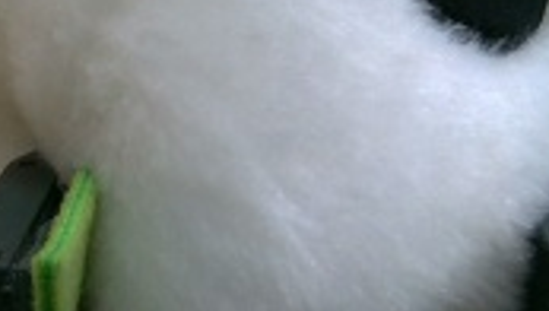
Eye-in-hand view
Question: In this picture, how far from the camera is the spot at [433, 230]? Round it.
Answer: That's 8 centimetres.

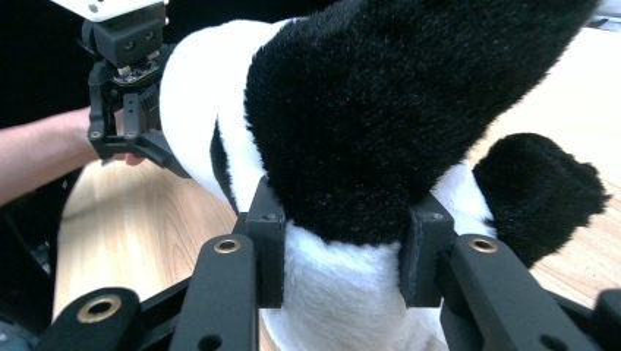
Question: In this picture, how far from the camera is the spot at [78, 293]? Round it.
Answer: That's 30 centimetres.

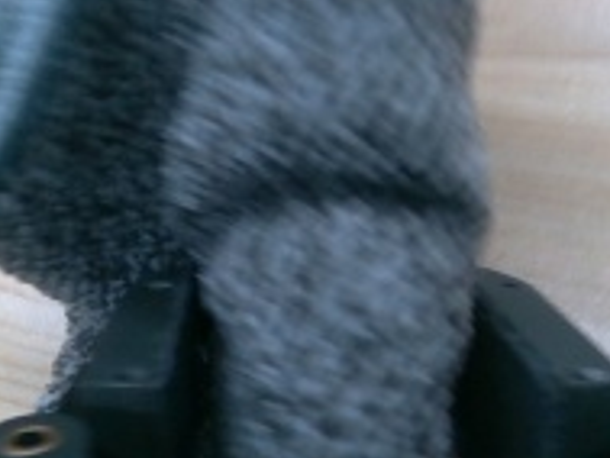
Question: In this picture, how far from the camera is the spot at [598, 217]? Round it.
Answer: That's 12 centimetres.

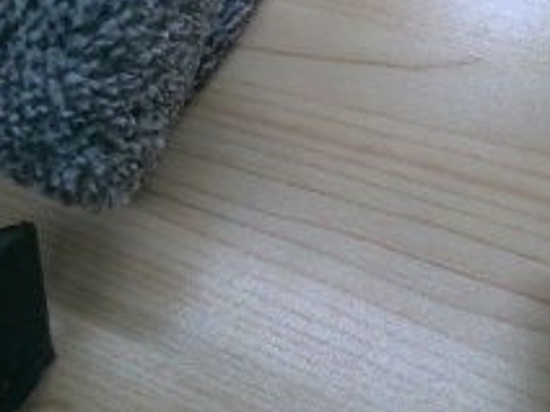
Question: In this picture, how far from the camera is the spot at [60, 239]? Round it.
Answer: That's 11 centimetres.

